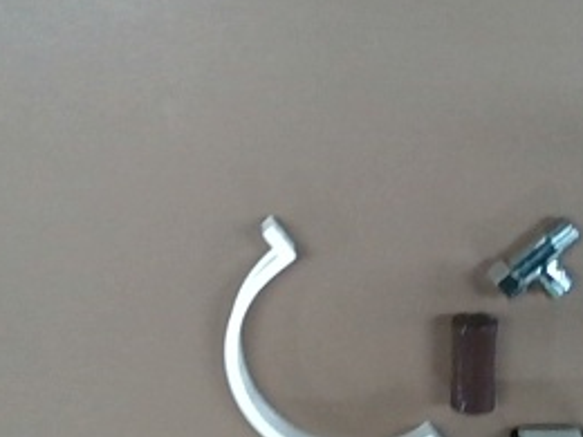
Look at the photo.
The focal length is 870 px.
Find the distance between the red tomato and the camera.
Not found.
Depth estimate for the clip, please.
~0.572 metres.
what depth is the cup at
Can't see any cup.
